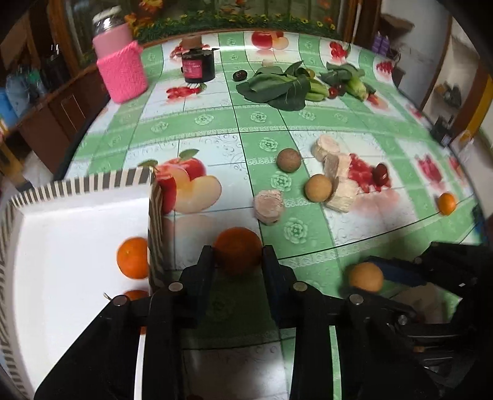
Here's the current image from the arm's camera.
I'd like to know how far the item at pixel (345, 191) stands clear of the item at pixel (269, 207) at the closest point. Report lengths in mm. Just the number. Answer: 38
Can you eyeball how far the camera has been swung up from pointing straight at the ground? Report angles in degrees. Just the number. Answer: 31
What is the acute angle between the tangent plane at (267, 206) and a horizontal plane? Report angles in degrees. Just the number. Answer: 14
